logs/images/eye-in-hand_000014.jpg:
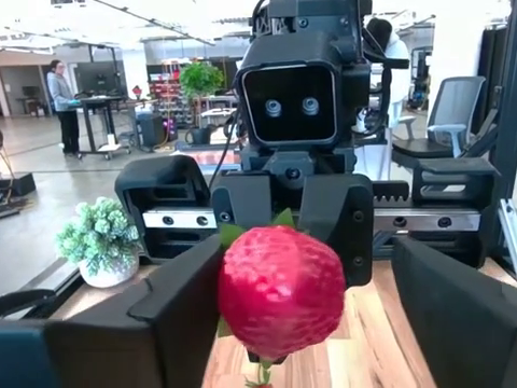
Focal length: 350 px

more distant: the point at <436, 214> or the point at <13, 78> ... The point at <13, 78>
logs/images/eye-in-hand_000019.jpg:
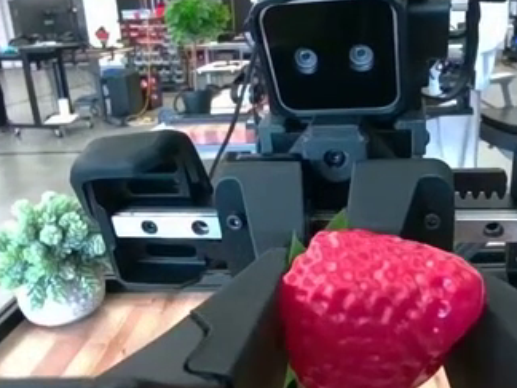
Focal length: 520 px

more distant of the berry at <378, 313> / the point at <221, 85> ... The point at <221, 85>
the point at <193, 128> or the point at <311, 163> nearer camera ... The point at <311, 163>
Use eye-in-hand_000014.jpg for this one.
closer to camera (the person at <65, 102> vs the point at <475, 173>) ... The point at <475, 173>
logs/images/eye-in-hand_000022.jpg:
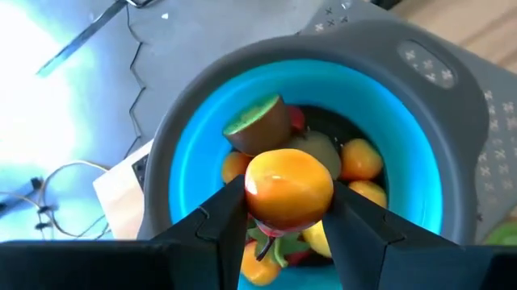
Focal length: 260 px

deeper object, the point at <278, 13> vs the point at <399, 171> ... The point at <278, 13>
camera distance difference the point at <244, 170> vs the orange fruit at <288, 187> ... 5.4in
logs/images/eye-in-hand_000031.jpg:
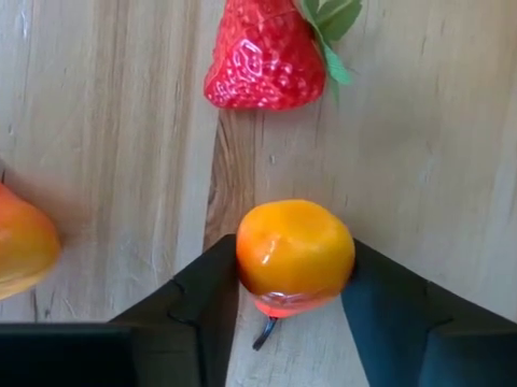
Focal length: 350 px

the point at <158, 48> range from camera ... 4.0in
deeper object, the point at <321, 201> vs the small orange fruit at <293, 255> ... The point at <321, 201>
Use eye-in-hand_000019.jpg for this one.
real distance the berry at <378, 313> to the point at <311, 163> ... 4.0in
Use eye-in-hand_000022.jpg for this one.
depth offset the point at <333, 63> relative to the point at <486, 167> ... -1.1in
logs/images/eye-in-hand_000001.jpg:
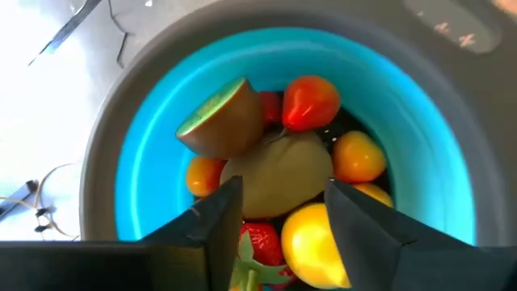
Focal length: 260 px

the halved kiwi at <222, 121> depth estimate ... 5.1in
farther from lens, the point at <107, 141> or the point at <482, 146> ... The point at <107, 141>
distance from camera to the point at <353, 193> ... 3.4in
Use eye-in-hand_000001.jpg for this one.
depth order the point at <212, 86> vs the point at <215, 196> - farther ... The point at <212, 86>
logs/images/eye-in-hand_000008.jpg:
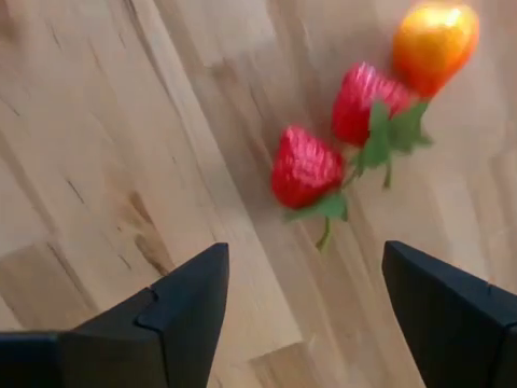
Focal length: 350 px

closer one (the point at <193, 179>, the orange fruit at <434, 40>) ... The orange fruit at <434, 40>
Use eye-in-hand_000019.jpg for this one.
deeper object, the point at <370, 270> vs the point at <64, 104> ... The point at <64, 104>
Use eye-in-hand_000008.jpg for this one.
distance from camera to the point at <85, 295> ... 7.0in
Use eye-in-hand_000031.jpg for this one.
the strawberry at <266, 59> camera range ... 2.9in
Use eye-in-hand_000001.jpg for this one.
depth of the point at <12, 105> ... 68.9in
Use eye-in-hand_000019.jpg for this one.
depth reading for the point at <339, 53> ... 6.3in
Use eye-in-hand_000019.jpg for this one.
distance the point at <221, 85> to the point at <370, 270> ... 77.3in
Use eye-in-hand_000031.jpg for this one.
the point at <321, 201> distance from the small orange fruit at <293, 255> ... 1.1in
